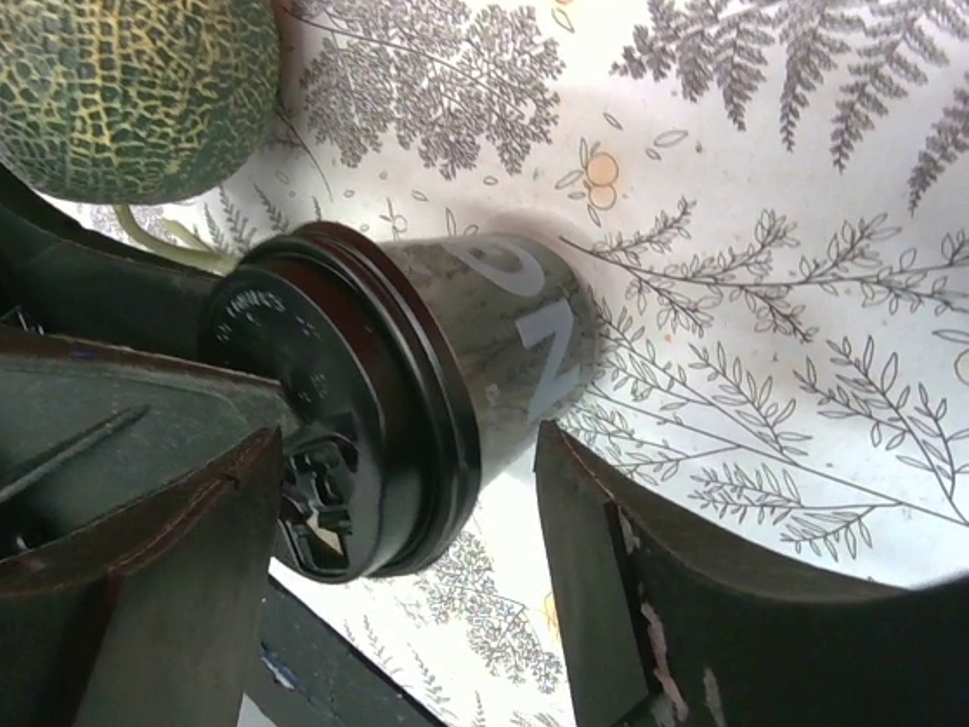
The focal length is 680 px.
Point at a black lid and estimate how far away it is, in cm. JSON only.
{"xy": [316, 313], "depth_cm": 14.1}
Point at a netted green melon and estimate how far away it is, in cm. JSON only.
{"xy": [108, 59], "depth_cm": 20.4}
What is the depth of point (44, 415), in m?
0.16
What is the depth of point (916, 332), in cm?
16.0
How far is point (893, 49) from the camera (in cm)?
14.9
